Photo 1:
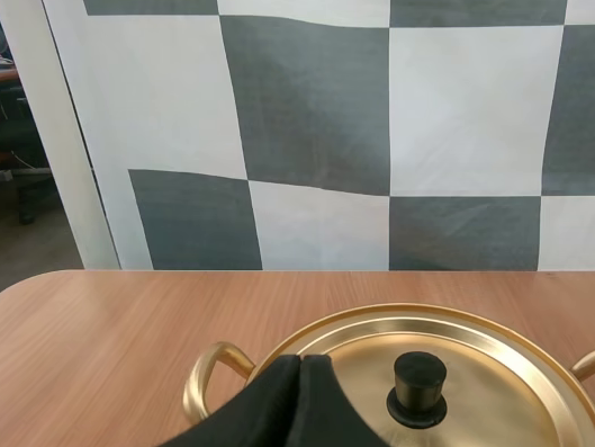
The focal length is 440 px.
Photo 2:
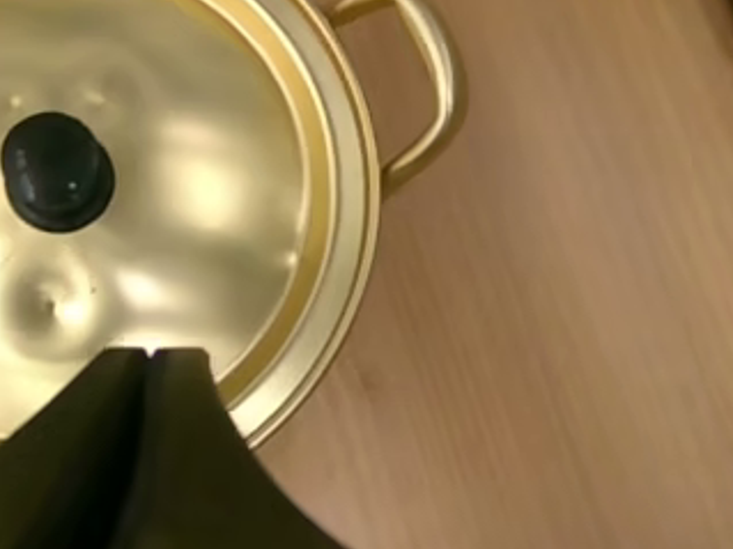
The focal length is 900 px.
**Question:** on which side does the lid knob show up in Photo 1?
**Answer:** right

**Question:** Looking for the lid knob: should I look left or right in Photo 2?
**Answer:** left

